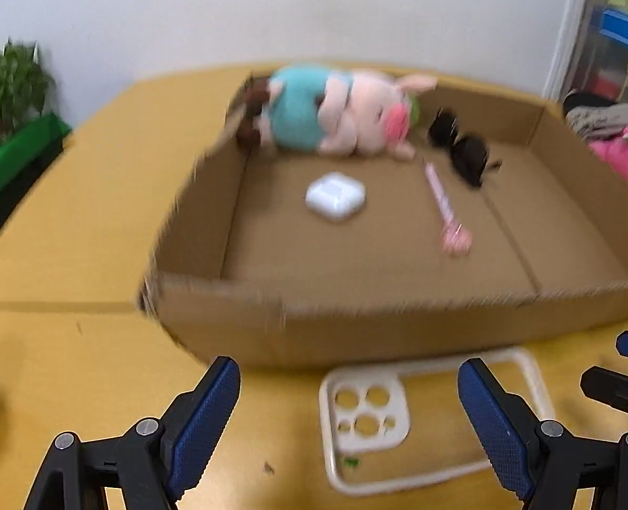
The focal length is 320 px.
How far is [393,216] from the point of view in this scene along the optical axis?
292 mm

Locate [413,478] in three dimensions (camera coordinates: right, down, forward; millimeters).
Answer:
(52, 122, 142)

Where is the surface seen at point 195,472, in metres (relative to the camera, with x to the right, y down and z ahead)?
(-0.034, 0.057, 0.069)

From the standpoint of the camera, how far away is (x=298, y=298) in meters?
0.228

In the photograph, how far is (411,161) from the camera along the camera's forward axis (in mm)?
368

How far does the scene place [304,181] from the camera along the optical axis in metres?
0.331

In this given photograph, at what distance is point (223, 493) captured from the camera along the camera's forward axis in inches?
5.40

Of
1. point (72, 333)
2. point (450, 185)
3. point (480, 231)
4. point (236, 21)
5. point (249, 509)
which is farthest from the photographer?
point (236, 21)

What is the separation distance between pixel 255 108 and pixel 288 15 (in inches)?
25.01

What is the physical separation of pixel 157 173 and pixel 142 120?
24.4cm

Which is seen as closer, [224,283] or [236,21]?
[224,283]

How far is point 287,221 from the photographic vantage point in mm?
286

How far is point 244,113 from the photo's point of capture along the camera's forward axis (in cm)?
30.1

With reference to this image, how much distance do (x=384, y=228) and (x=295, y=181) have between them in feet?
0.353

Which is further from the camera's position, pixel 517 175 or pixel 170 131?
pixel 170 131

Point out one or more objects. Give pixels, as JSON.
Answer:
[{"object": "yellow-wood table", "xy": [63, 246]}]

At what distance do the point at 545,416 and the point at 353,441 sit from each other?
13.1 centimetres

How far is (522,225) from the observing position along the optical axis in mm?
293
